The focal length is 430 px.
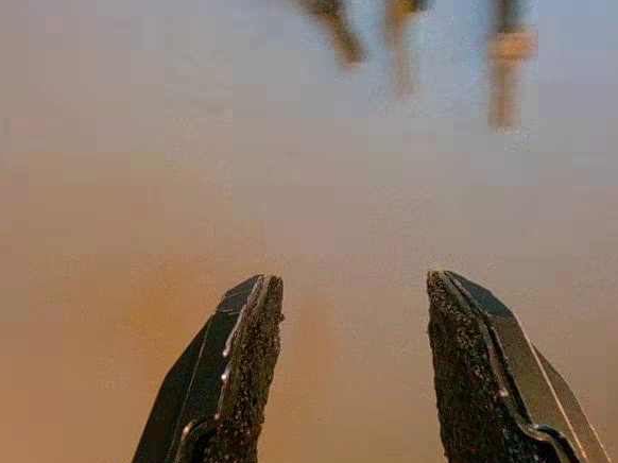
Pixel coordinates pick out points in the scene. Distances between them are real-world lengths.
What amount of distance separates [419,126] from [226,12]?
114 mm

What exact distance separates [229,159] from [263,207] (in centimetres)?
3.5

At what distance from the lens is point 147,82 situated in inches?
8.49

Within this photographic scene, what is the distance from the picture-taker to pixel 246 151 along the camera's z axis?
0.239 m

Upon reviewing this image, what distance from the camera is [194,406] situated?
0.225 feet

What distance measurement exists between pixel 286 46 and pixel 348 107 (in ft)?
0.146

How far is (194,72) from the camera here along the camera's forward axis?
215mm

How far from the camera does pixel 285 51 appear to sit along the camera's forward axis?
210mm

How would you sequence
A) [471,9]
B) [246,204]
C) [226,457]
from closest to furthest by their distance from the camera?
[226,457] < [471,9] < [246,204]

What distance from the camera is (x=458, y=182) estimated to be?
0.256 metres

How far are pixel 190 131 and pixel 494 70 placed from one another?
0.160 meters

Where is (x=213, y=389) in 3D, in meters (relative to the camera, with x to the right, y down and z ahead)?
(-0.016, 0.026, 0.071)

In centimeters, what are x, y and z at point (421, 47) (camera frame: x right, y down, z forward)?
(5.4, -9.0, 21.1)

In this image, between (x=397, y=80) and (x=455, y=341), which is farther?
(x=397, y=80)

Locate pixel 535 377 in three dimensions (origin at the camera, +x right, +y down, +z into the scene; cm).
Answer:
(3.7, 2.4, 7.1)

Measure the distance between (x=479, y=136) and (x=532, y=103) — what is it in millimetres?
30

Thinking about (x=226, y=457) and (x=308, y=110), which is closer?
(x=226, y=457)

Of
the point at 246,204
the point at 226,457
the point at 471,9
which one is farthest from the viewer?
the point at 246,204

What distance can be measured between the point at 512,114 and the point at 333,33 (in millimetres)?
106

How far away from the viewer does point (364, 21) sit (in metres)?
0.204

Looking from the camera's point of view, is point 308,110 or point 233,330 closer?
point 233,330

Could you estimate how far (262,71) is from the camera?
21.6 centimetres

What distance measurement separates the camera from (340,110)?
0.229 m
